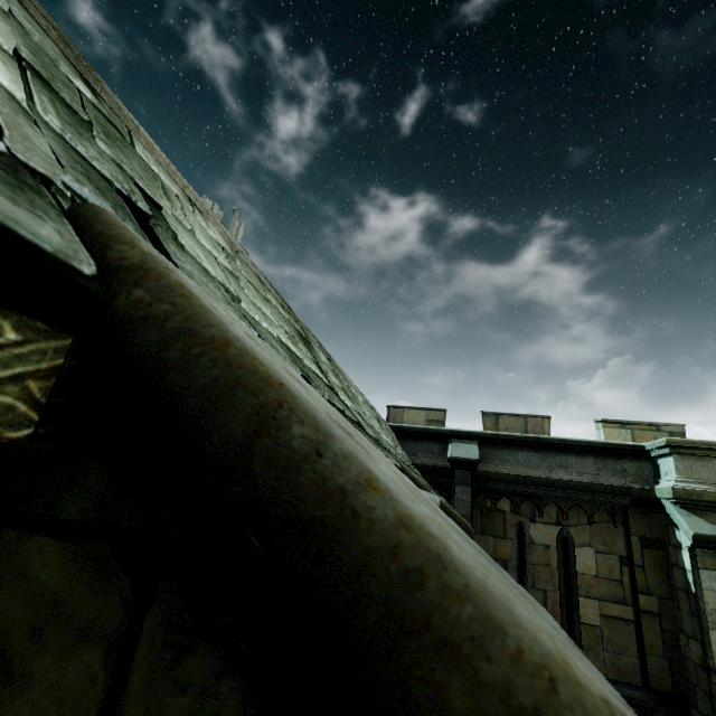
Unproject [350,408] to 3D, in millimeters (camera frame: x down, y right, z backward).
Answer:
(499, -71, -3512)

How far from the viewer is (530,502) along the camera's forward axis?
888cm

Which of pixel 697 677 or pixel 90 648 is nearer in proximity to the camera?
pixel 90 648

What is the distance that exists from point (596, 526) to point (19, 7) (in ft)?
36.5

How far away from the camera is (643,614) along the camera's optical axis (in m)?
7.64

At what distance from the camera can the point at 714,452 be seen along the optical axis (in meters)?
7.48

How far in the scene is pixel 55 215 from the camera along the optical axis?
594 mm

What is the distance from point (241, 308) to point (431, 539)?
1.50 meters

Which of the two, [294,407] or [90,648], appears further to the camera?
[90,648]

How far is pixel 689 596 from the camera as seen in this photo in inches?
269

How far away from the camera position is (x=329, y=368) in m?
4.14

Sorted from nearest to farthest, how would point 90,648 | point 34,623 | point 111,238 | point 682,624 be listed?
1. point 90,648
2. point 34,623
3. point 111,238
4. point 682,624

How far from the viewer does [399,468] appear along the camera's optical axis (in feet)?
12.1

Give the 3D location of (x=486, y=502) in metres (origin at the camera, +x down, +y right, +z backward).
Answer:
(3.68, 3.26, -9.10)

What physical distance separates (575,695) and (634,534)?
35.0 ft

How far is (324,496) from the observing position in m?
0.37

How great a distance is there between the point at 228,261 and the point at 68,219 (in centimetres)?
169

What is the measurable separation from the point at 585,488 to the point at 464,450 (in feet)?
9.26

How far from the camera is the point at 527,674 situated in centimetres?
29

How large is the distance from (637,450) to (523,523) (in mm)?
3205

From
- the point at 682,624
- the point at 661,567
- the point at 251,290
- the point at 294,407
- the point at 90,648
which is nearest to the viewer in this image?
the point at 294,407

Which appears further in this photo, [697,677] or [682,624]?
[682,624]

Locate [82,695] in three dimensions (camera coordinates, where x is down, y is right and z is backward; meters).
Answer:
(0.42, -0.34, -0.45)
